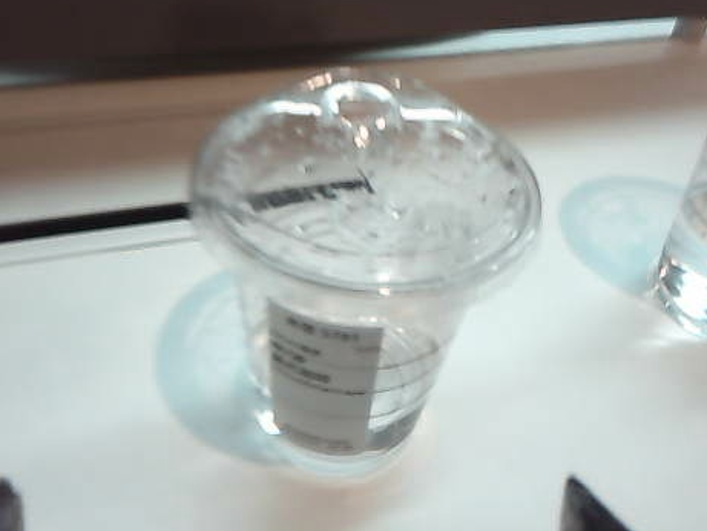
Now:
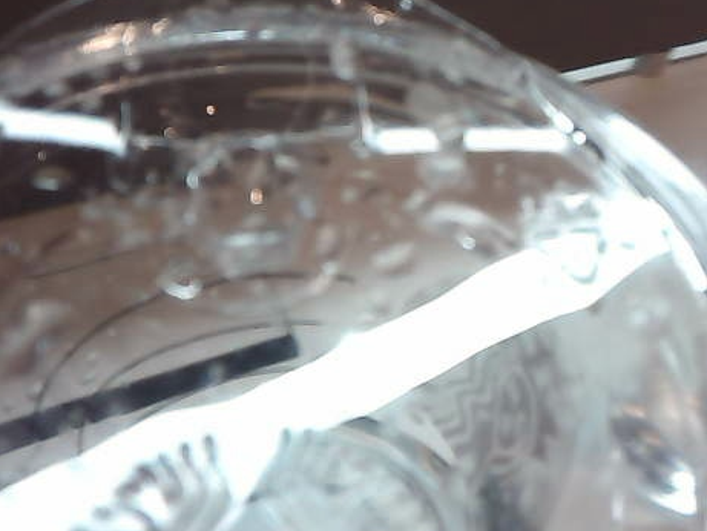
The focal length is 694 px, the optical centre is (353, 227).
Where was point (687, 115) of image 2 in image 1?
out of view
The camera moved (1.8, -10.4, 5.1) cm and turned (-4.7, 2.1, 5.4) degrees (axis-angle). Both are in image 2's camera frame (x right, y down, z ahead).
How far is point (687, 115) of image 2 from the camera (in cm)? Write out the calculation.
In image 1: out of view, so can't triangulate
Depth by eye ≈ 47.1 cm
